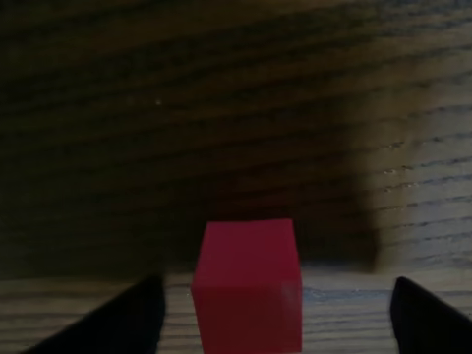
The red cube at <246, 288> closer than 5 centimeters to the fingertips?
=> yes
